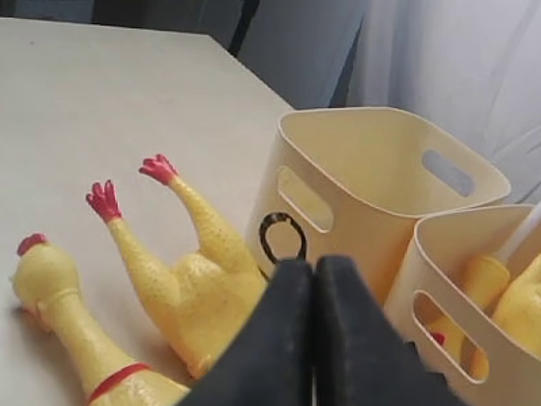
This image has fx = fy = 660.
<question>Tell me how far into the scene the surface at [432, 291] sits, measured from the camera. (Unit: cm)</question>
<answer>50.7 cm</answer>
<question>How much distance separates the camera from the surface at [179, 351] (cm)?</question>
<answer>52.2 cm</answer>
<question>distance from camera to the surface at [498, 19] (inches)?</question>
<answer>36.3 in</answer>
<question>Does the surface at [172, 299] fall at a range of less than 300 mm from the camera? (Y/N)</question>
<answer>N</answer>
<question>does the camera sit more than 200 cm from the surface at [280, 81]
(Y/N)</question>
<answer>N</answer>
